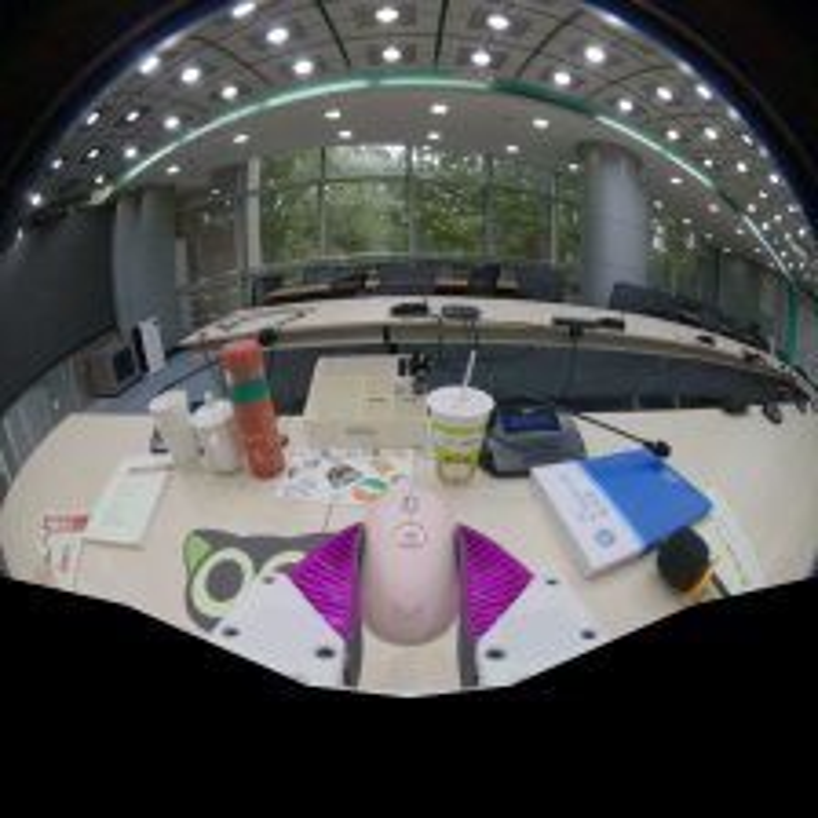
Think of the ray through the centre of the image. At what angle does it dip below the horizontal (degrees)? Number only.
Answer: 28
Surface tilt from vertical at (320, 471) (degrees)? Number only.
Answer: 88
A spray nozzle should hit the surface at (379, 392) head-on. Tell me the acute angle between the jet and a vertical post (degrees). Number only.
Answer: 27
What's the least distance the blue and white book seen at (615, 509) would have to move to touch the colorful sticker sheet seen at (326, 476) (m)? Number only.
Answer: 0.186
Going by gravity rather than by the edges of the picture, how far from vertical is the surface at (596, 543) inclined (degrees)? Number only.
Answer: 87
